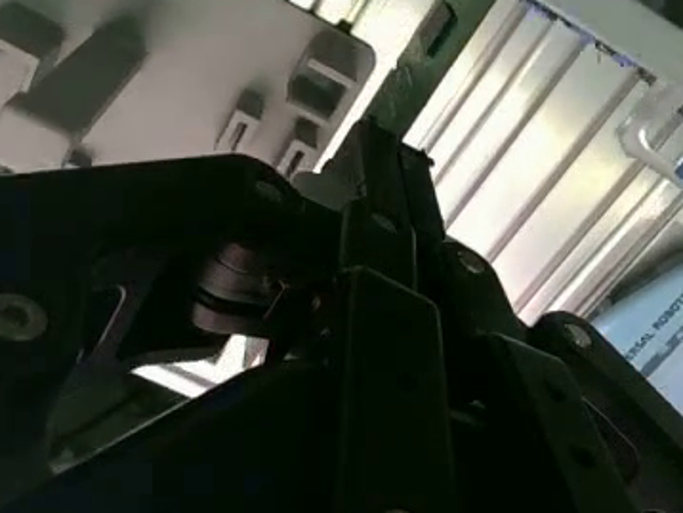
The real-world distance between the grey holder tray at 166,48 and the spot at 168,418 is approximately 0.376 m.
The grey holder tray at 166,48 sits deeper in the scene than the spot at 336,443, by 0.344 m.
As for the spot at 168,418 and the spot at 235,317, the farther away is the spot at 235,317.
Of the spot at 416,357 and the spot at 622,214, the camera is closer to the spot at 416,357.
